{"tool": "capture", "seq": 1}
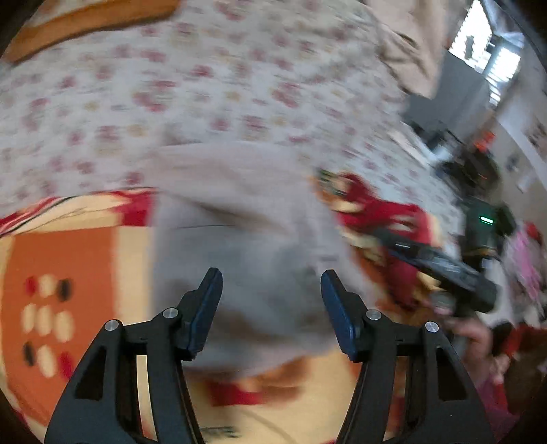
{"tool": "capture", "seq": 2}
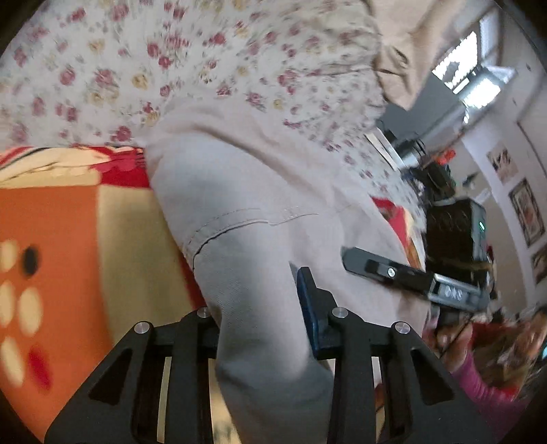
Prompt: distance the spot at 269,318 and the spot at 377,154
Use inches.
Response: 25.4

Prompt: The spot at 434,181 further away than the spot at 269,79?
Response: yes

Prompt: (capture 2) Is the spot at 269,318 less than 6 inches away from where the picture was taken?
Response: yes

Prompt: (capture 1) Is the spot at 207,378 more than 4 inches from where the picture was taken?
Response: yes

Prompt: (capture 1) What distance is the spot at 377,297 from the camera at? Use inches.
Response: 11.9

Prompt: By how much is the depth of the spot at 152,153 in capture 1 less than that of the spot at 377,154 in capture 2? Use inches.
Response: 11.4

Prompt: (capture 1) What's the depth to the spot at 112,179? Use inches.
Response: 10.4

